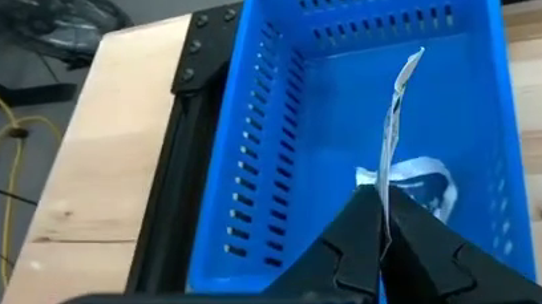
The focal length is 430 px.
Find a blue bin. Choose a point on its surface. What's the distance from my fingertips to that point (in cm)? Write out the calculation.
Where the fingertips would meet: at (376, 209), depth ≈ 11.0 cm
Blue bin: at (343, 11), depth ≈ 21.9 cm
Forward = object depth − fingertip depth = 21.9 − 11.0 = 10.9 cm
Right of the fingertips ≈ -0.6 cm
Down from the fingertips ≈ -8.2 cm
Total distance = √(forward² + right² + down²) = √(10.9² + (-0.6)² + (-8.2)²) = 13.7 cm
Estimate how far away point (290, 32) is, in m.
0.229
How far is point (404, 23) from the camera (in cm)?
22.1
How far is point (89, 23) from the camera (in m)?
1.474
